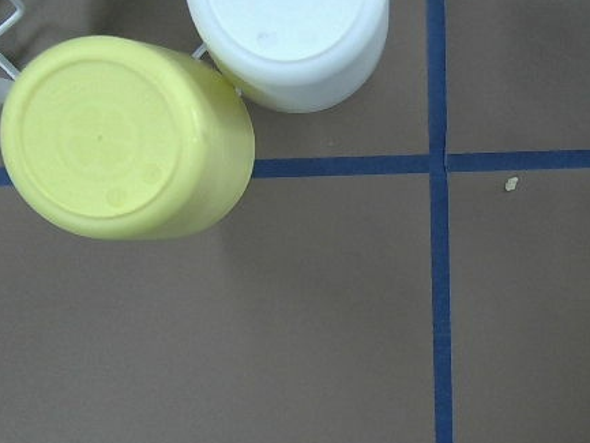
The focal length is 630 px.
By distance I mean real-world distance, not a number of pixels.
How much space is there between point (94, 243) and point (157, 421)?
102mm

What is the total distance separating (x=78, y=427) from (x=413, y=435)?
0.600 feet

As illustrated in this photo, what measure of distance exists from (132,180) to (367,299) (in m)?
0.187

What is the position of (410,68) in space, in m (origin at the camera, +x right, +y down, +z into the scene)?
(0.061, -0.081, 0.331)

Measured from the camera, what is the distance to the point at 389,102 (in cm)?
33.3

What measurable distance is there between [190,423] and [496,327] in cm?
17.5

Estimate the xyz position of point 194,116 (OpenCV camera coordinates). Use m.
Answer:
(-0.029, -0.030, 0.185)

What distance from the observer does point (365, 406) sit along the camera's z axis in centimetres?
34.6

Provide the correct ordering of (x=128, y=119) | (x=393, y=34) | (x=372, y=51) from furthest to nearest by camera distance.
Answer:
(x=393, y=34) > (x=372, y=51) > (x=128, y=119)

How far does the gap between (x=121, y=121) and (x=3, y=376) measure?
230mm

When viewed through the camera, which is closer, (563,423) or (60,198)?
(60,198)

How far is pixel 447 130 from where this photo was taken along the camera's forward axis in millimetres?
333

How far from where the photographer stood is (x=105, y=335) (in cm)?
34.8

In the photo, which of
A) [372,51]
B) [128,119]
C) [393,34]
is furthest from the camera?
[393,34]

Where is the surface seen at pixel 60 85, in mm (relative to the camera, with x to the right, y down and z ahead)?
(-64, -38, 180)

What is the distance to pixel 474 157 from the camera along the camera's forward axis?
334 millimetres

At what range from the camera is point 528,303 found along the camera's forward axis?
0.338 metres

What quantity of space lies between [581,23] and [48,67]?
270mm

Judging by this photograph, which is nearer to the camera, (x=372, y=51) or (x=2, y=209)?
(x=372, y=51)

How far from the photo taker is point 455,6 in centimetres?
32.8

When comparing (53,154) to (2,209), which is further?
(2,209)

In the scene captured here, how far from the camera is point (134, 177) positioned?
0.600 feet

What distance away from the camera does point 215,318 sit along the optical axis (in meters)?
0.345
